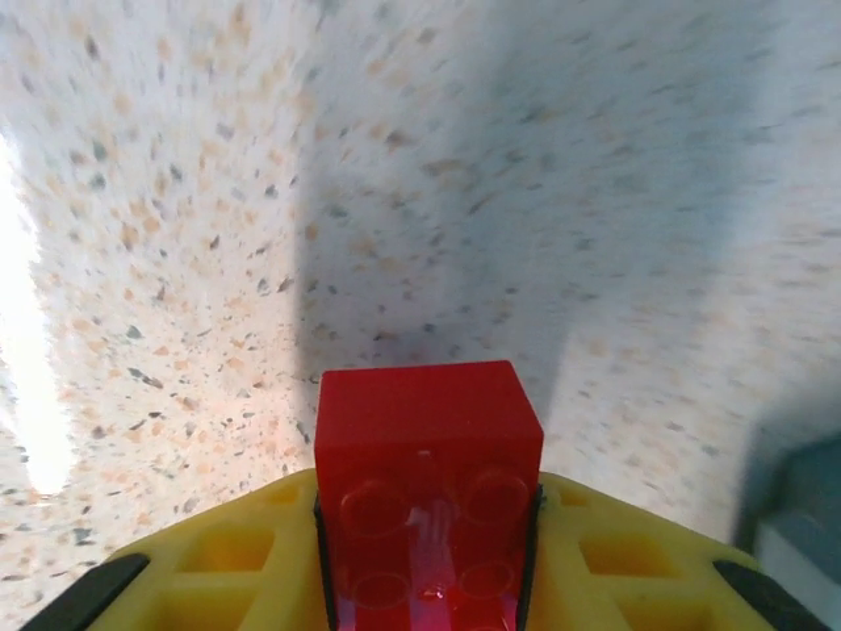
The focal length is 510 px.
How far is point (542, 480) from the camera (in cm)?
8.4
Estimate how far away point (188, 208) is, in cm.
9.0
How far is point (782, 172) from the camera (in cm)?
11.9
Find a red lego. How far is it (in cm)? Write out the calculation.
Location: (427, 450)
Edges: (320, 500), (534, 494)
Apparent size = √((534 − 320)² + (500 − 494)²) = 214 px
Physical size ≈ 3.1 cm
Depth = focal length × physical size / apparent size = 510 × 3.1 / 214 = 7.4 cm
